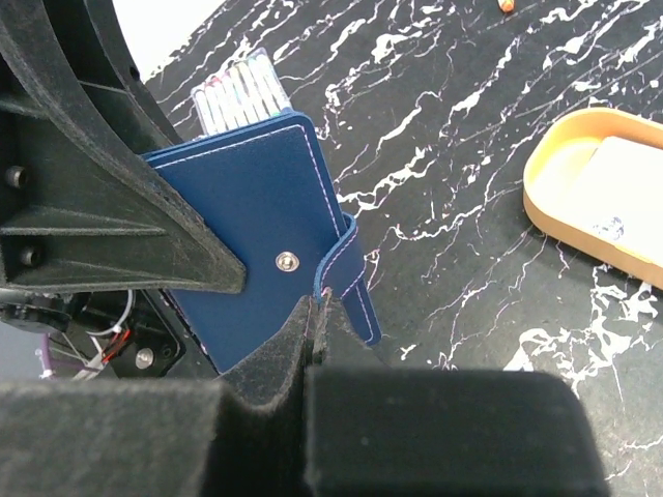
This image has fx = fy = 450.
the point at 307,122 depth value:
147 mm.
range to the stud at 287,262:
172 mm.
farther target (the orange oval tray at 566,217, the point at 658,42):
The point at 658,42.
